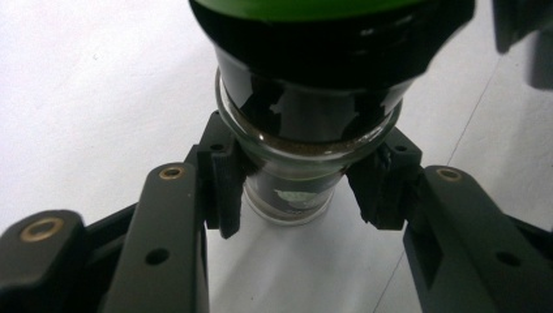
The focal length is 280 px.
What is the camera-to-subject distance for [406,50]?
1.41 inches

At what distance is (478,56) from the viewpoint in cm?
16.9

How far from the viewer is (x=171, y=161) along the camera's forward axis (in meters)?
0.140

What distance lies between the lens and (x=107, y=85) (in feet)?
0.516

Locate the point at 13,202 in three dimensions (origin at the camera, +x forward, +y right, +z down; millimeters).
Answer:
(130, -122, 21)

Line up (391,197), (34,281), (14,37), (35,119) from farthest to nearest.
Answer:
(14,37) > (35,119) > (391,197) > (34,281)

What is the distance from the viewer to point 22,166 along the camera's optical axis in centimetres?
13.7

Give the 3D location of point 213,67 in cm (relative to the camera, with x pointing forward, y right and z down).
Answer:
(16.4, -3.7, -5.2)

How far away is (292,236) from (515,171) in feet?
0.383

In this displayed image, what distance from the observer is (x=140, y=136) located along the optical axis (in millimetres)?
145

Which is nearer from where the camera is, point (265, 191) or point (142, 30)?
point (265, 191)

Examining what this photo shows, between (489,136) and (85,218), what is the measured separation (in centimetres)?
20.4

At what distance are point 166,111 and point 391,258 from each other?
0.434 feet

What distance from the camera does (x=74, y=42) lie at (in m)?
0.169

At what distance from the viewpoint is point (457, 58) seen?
169 mm

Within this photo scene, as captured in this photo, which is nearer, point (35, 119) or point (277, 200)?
point (277, 200)
